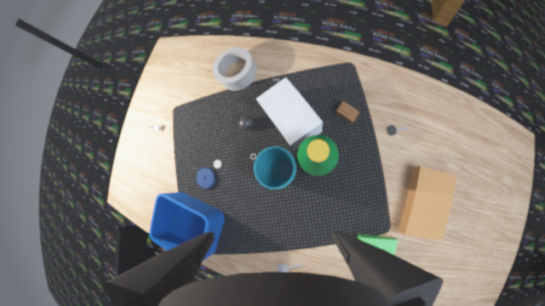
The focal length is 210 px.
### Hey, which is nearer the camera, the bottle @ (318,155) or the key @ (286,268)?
Closer: the bottle

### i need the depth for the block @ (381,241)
The depth is 14.9 inches.

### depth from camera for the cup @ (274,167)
18.5 inches, roughly.

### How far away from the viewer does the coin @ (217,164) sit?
Estimated at 19.8 inches.

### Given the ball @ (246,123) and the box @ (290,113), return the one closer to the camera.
The box.

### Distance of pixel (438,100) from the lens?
15.9 inches or so.

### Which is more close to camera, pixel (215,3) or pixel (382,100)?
pixel (382,100)

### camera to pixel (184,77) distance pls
Roughly 22.3 inches from the viewpoint.

